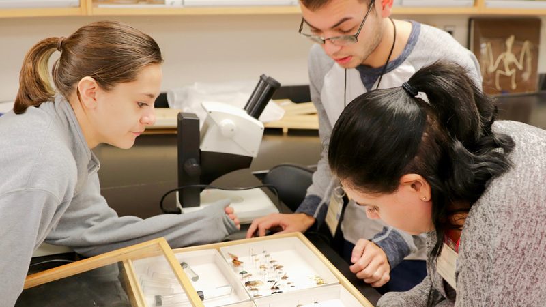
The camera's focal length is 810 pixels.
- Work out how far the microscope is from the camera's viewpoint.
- ~1.78 m
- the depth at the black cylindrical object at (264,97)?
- ~1.80 m
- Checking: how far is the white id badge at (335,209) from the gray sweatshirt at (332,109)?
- ~0.24 m
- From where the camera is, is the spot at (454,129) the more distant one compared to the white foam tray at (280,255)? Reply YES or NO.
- NO
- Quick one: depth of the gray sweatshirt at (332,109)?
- ~1.85 m
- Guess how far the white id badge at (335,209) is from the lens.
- ~1.75 m
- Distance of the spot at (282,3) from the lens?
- ~2.38 m
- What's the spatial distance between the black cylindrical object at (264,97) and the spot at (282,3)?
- ~0.67 m
